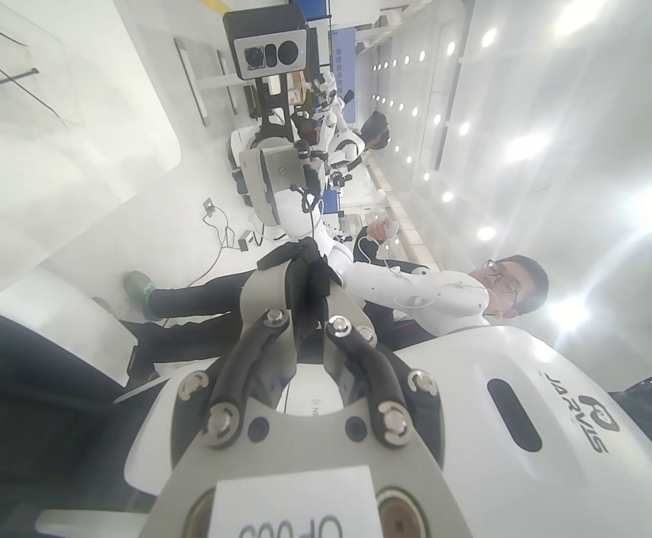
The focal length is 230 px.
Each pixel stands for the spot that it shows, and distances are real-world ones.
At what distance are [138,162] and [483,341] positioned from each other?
0.638 m

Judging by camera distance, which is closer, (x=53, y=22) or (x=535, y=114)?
(x=53, y=22)

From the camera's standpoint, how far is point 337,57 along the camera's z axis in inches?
199.80

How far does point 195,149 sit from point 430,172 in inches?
222.96

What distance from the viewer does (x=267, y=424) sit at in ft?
0.199

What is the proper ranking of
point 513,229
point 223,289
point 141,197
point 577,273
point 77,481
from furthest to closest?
1. point 513,229
2. point 577,273
3. point 141,197
4. point 223,289
5. point 77,481

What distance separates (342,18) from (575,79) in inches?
166.74

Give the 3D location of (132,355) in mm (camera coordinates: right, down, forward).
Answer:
(-581, 284, 730)

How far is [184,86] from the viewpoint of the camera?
158.4 centimetres

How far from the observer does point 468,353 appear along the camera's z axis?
316mm

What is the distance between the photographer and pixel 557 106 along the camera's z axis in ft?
10.635

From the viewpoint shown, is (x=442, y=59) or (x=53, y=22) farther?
(x=442, y=59)

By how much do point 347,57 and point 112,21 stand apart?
21.302ft

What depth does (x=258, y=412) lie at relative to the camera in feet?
0.210

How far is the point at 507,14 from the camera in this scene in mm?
3598

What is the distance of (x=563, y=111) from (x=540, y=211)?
1.370 metres

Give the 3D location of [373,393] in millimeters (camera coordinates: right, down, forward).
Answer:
(18, 38, 68)

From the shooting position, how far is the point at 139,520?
262 millimetres

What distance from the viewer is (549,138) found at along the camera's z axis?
3.384 metres

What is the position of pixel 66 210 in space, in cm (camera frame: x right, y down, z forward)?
(-31.9, -7.3, 29.4)

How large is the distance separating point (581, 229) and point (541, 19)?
3.052 m

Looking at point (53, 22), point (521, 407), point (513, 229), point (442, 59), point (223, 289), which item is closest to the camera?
point (521, 407)

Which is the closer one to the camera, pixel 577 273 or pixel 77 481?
pixel 77 481
